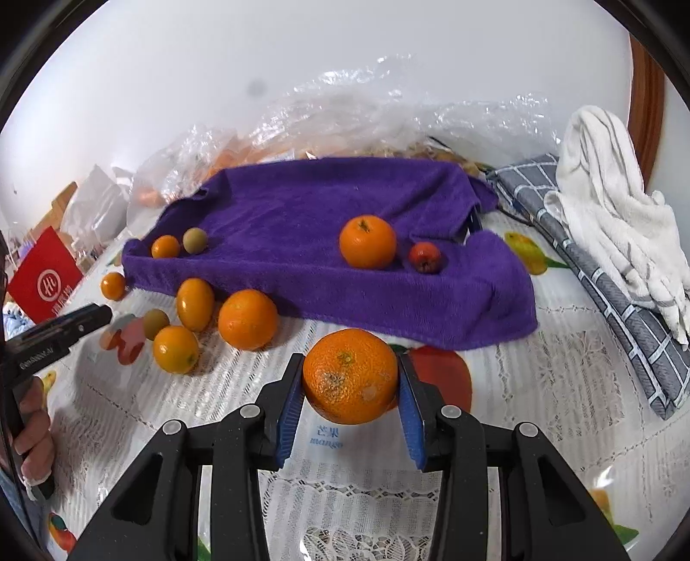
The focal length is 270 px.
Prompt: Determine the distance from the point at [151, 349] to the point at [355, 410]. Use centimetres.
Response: 18.2 centimetres.

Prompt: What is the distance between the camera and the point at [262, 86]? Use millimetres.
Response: 322 millimetres.

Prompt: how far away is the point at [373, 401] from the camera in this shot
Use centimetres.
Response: 9.3 centimetres.

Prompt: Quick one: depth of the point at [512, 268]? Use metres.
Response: 0.140 metres.

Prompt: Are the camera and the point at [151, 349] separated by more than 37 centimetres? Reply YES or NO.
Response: NO.

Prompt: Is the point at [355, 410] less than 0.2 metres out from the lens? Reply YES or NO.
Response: YES.

